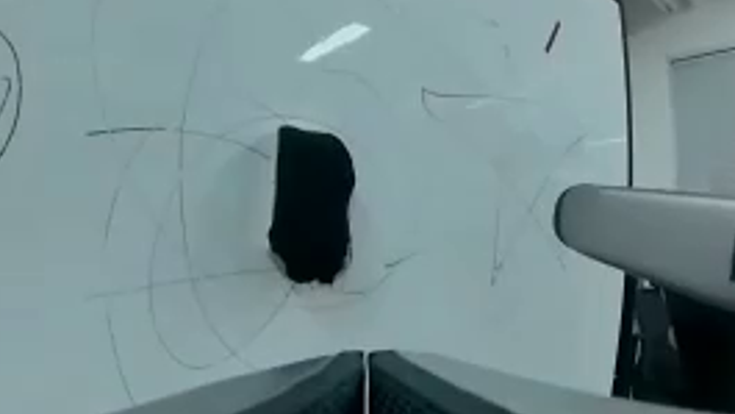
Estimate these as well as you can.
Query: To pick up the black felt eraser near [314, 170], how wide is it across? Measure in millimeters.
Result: 64 millimeters
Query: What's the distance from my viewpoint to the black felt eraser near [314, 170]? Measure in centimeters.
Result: 36.0 centimeters
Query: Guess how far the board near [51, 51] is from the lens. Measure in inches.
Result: 11.3 inches
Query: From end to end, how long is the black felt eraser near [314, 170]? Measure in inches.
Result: 5.1 inches
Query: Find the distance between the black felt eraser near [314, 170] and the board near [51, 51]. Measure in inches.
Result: 9.5 inches
